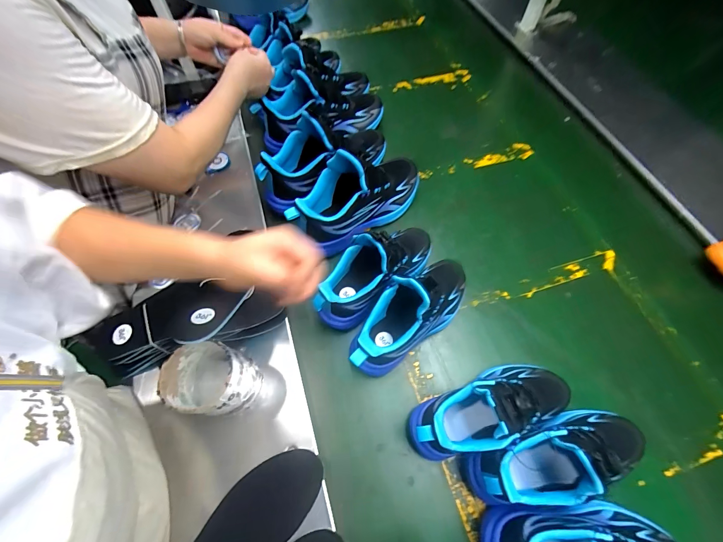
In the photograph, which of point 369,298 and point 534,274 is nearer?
point 369,298

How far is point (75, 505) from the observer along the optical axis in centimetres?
19.2

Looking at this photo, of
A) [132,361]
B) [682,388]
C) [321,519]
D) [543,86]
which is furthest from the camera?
[543,86]

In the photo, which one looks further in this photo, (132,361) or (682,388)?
(682,388)

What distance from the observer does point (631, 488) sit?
42.8 cm

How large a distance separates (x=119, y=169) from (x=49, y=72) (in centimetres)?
10.1

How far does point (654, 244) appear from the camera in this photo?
66.0cm

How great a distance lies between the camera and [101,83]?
0.313m

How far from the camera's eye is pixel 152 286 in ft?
1.766

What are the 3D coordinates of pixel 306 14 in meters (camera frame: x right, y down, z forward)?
(-0.189, -0.876, 1.065)

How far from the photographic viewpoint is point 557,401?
42.6 cm

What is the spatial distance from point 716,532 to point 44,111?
90.4 centimetres

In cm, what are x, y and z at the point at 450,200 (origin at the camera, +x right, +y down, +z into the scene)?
(19.0, -15.1, 66.5)

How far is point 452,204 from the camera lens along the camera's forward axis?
660 mm

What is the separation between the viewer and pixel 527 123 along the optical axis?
0.865 meters

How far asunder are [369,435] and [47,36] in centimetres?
55.3

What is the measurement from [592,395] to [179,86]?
1.053 metres

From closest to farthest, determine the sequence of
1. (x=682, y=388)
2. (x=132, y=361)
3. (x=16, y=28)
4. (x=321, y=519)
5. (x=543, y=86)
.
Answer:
1. (x=16, y=28)
2. (x=321, y=519)
3. (x=132, y=361)
4. (x=682, y=388)
5. (x=543, y=86)

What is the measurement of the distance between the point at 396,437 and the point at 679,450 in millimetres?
413

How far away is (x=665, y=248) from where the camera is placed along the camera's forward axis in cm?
64.9

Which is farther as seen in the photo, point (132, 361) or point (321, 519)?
point (132, 361)

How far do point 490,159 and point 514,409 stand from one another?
56.1 centimetres

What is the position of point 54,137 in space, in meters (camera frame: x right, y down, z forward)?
(-0.293, -0.127, 0.298)
